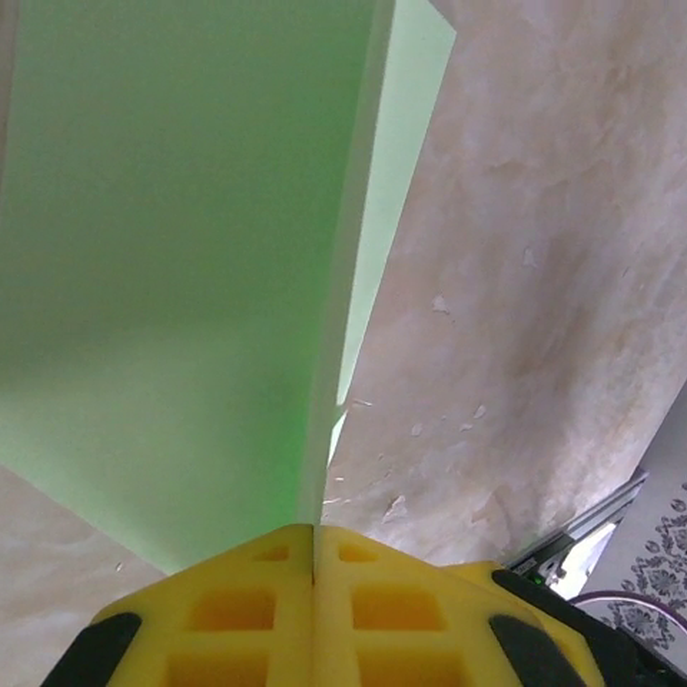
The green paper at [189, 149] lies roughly 0.075 meters from the fingertips.
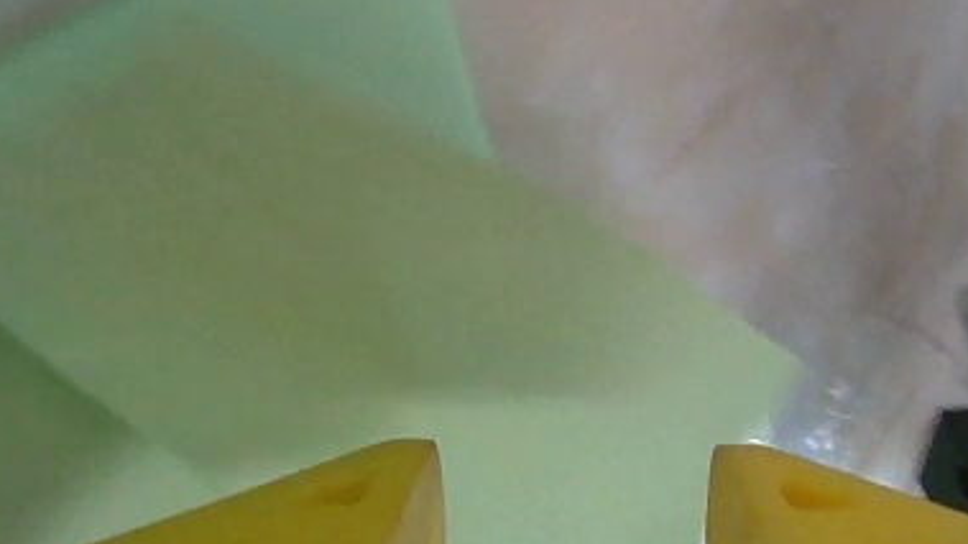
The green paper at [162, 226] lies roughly 0.046 meters from the fingertips.
